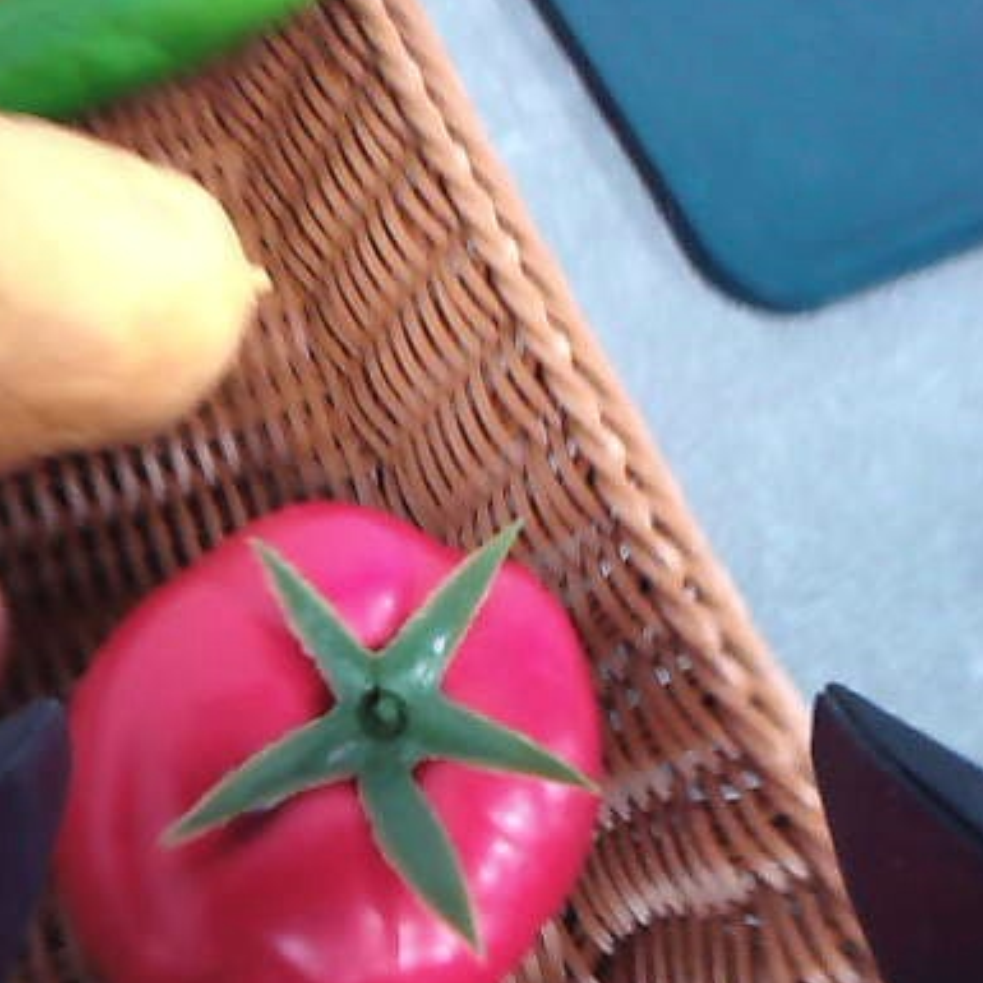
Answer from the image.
fingertips to the tomato, forward component along the tool axis only?

1.3 cm

left shift needed to align gripper with the tomato?

Yes

From the camera's perspective on the wrist, up or down to point at the tomato?

Down

